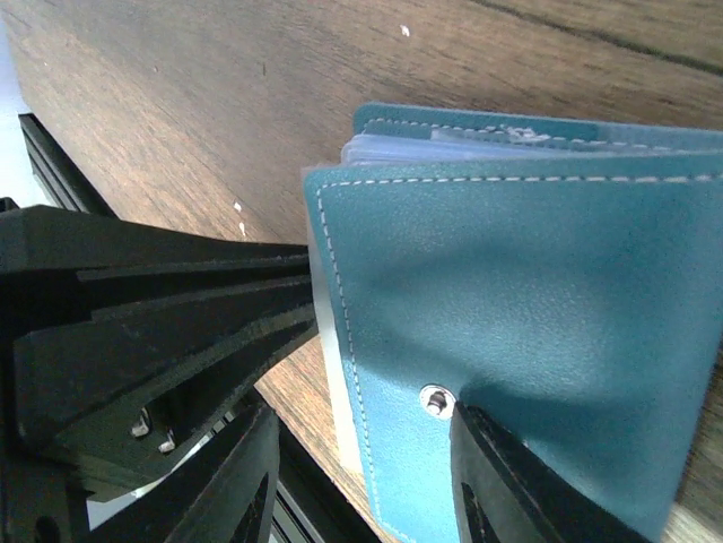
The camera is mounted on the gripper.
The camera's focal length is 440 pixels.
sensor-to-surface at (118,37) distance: 9 inches
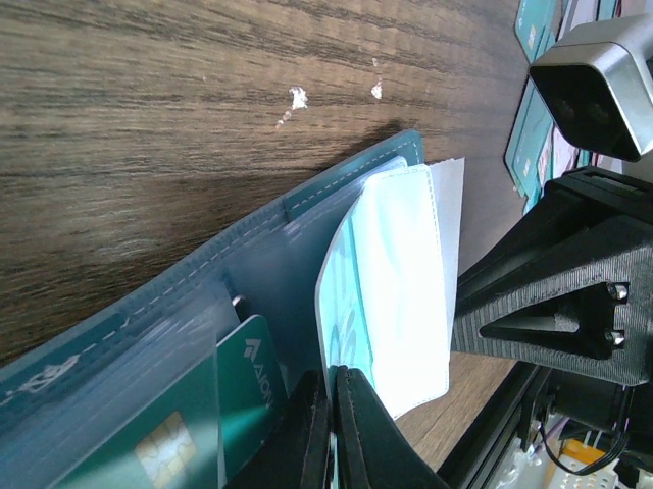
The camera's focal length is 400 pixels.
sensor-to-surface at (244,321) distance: 3 inches
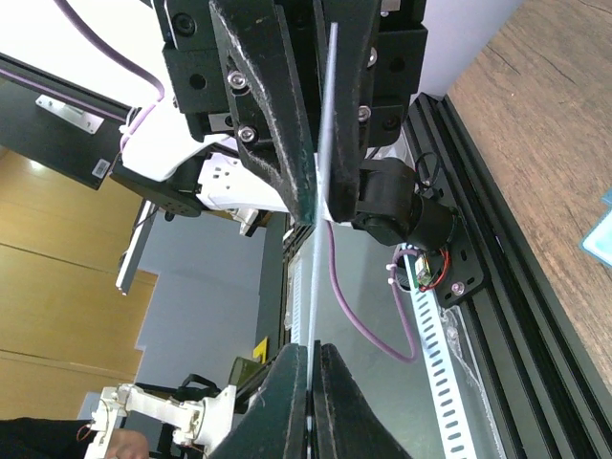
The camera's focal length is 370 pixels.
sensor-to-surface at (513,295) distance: 15 inches
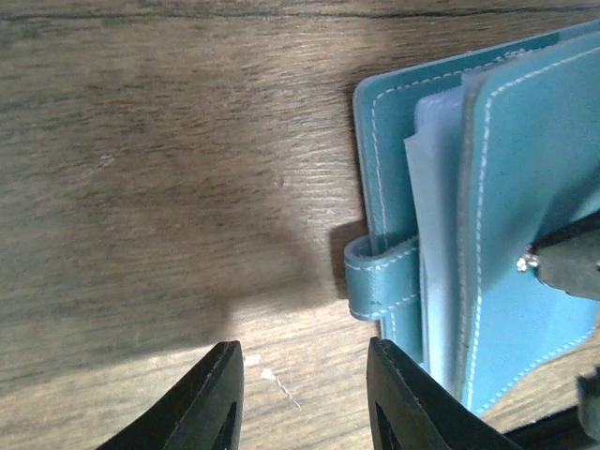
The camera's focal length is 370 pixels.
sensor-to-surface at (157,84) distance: 3 inches
